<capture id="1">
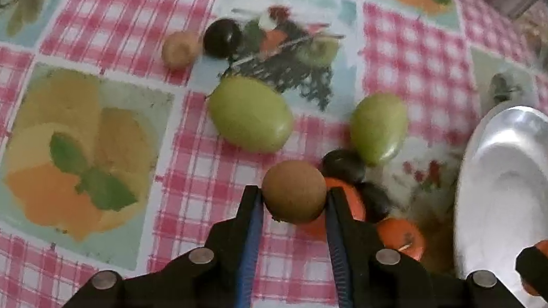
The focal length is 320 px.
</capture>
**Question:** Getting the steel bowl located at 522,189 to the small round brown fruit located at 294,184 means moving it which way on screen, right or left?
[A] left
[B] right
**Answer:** [A]

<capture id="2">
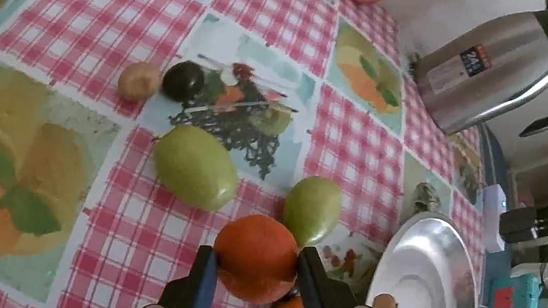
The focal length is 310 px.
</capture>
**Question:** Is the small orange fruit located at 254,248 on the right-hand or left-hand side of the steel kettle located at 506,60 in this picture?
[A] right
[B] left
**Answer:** [B]

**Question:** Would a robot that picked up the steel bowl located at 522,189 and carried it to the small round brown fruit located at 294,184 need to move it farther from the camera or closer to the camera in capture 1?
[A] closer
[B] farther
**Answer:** [A]

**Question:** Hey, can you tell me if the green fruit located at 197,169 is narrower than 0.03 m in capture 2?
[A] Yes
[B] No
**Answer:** [B]

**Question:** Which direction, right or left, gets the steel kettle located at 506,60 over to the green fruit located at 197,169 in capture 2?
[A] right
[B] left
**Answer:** [B]

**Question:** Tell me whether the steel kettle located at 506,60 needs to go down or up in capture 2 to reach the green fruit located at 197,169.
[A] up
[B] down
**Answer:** [B]

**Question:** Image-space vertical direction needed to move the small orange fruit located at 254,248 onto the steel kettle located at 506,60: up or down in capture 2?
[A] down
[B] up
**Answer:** [B]

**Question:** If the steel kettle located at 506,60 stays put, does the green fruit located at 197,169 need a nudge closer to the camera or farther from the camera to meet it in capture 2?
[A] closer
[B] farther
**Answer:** [B]

